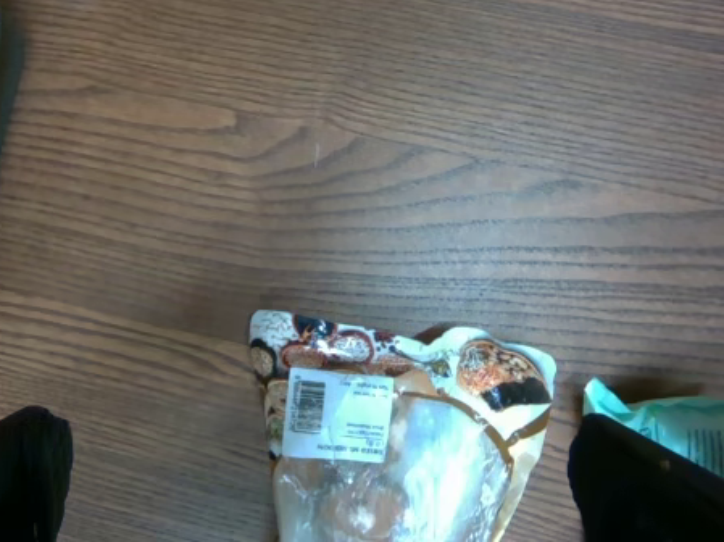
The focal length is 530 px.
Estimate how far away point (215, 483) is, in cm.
27.3
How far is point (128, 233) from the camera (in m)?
0.283
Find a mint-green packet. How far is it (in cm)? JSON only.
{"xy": [692, 423], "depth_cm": 22.9}
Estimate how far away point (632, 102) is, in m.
0.275
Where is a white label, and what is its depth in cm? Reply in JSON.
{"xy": [337, 402], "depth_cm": 24.0}
